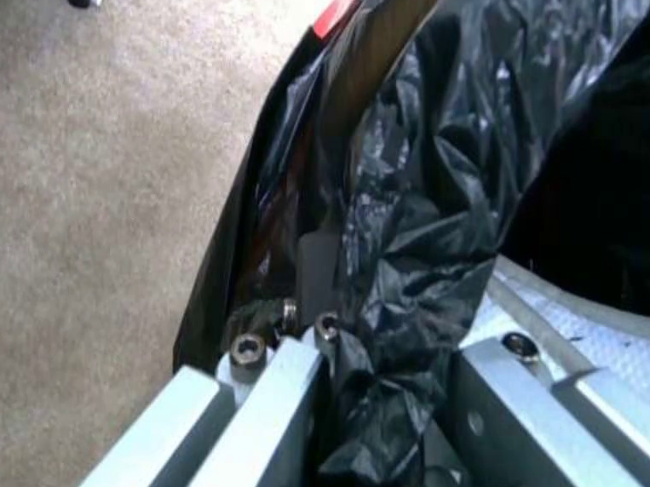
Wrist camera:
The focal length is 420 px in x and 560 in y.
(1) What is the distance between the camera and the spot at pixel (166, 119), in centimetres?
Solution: Approx. 50.9 centimetres.
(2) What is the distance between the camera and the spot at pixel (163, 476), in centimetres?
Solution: Approx. 7.2 centimetres.
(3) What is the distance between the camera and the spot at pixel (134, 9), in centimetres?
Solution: Approx. 55.1 centimetres.
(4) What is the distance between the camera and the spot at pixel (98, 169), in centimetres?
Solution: Approx. 43.8 centimetres.
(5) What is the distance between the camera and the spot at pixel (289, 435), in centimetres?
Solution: Approx. 8.0 centimetres.
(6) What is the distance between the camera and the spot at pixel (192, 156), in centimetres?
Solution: Approx. 51.0 centimetres.
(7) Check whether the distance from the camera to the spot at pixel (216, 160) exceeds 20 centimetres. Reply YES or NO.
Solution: YES.
